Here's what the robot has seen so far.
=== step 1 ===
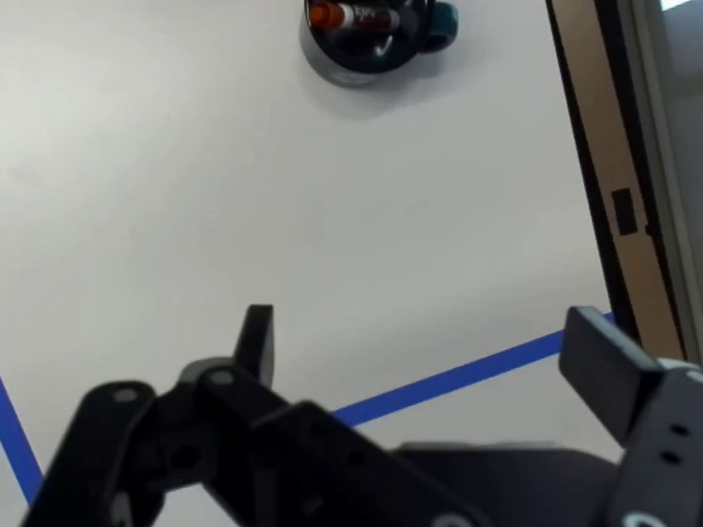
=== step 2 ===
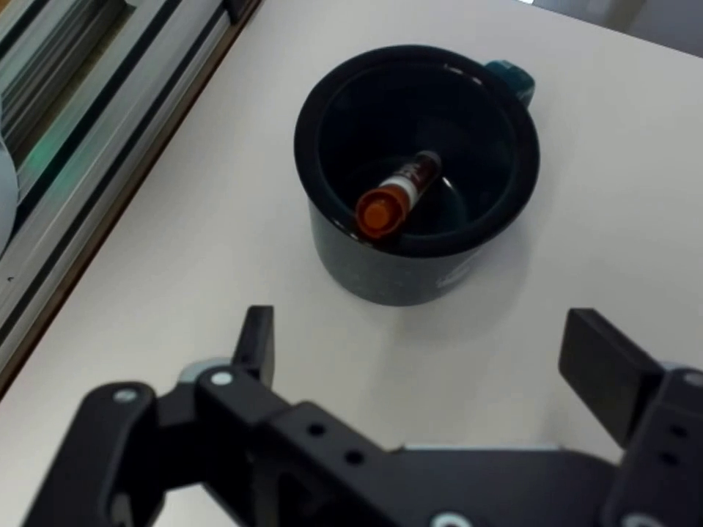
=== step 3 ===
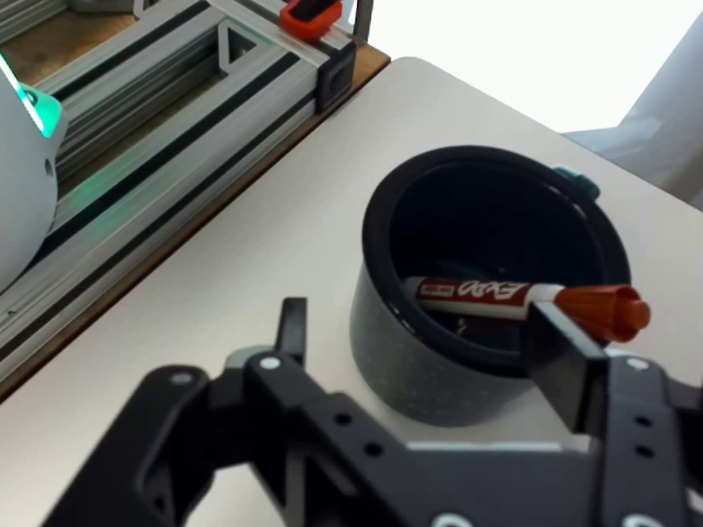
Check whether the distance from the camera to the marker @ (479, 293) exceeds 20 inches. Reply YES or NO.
NO.
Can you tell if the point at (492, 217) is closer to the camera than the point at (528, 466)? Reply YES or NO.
NO.
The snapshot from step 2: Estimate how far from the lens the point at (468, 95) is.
Maybe 9.9 inches.
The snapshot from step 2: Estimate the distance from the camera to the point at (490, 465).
It's about 3.7 inches away.
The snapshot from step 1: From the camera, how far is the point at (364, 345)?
I'd say 21.7 inches.
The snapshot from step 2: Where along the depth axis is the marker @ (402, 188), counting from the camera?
That's 8.5 inches.
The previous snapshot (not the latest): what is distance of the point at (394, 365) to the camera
Its depth is about 11.3 inches.
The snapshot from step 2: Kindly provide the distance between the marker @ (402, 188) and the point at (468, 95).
It comes to 2.7 inches.
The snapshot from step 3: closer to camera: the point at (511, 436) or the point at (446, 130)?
The point at (511, 436) is the nearer one.
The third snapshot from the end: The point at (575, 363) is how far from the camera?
About 6.2 inches.
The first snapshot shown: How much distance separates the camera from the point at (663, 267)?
It's 59.0 inches away.
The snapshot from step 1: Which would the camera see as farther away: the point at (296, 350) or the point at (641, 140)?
I think the point at (641, 140).
